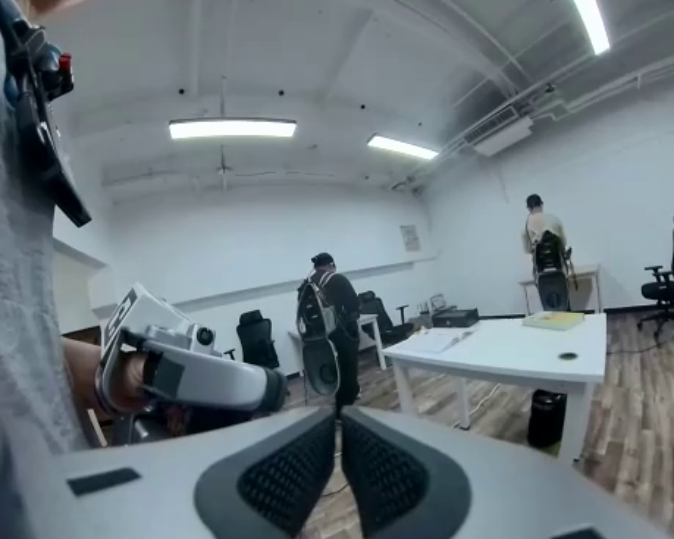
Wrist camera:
**Find the distance between the spot at pixel (197,213) and the camera. Answer in feet.**
9.6ft

**How do the spot at pixel (408,218) and the spot at pixel (363,96) compare, which is closer to the camera?**
the spot at pixel (363,96)

**does the spot at pixel (201,237) sit closer to the lens than the spot at pixel (212,384) does
(yes/no)**
no

**Can you tell how far the spot at pixel (494,134) is from the camera? Answer in feet.**
8.6ft

**How far does the spot at pixel (389,378) lie from the point of view of this shot? Answer in feet.**
7.6ft

